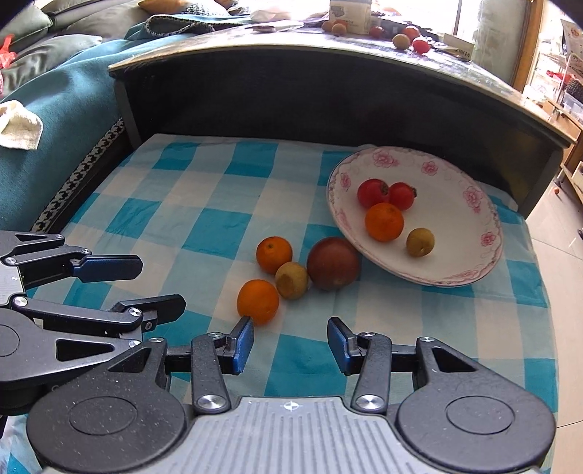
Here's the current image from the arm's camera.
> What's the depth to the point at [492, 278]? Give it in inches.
Depth: 8.5 in.
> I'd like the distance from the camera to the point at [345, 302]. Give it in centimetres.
Close to 21.2 cm.
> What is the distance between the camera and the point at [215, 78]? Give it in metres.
0.267 m or so.
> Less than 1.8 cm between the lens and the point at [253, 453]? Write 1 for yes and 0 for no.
0
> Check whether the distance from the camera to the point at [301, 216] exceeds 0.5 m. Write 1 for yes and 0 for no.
0
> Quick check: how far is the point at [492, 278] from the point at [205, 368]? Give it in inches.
Around 10.5 in, point to point.
